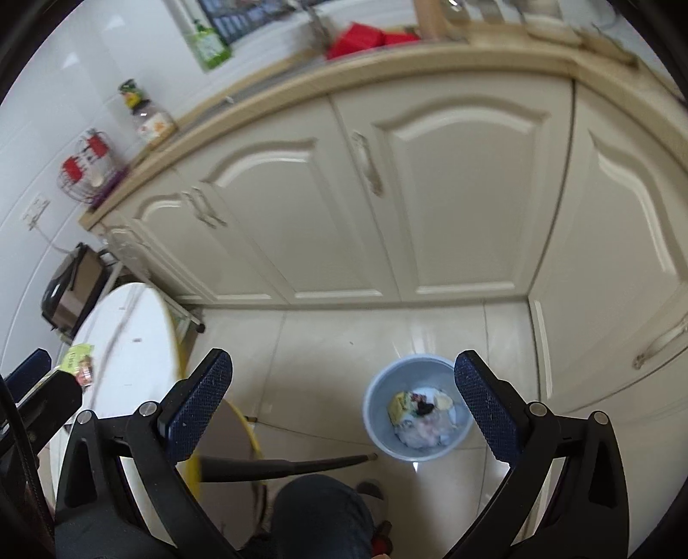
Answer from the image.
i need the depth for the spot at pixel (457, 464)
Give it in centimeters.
That's 59.8 cm.
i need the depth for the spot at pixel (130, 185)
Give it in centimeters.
That's 57.7 cm.
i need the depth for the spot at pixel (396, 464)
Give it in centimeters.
That's 66.3 cm.
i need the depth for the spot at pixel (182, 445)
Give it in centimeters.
That's 6.1 cm.
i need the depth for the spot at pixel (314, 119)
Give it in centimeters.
That's 40.9 cm.
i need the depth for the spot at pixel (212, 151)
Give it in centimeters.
That's 48.6 cm.
